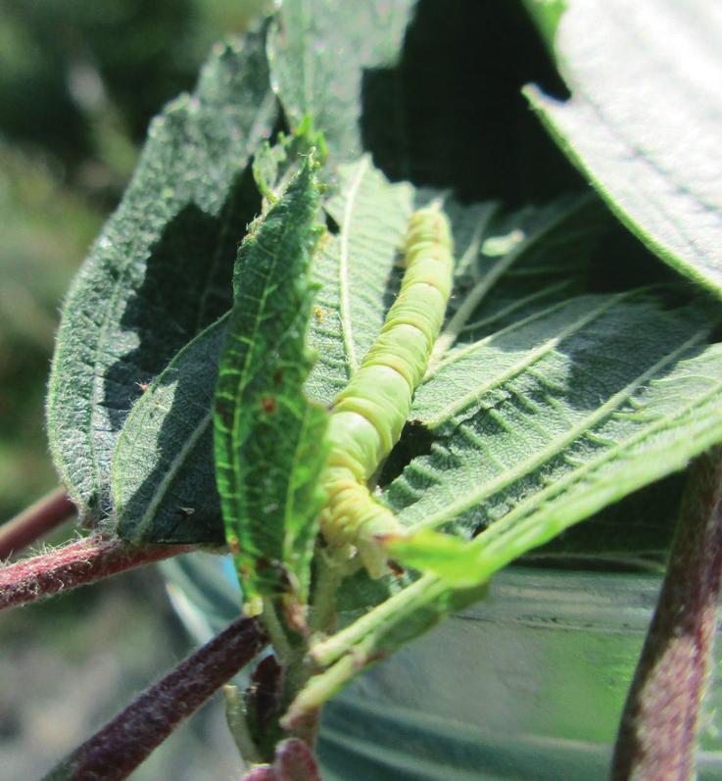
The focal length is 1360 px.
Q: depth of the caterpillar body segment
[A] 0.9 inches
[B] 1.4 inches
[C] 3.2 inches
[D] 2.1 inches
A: C
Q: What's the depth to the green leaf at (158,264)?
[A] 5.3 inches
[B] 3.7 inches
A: B
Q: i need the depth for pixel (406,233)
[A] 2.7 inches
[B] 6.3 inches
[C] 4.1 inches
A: C
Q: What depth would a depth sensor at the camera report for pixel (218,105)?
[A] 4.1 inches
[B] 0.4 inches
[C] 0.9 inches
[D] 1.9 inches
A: A
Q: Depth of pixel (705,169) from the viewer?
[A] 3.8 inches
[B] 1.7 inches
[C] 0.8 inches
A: A
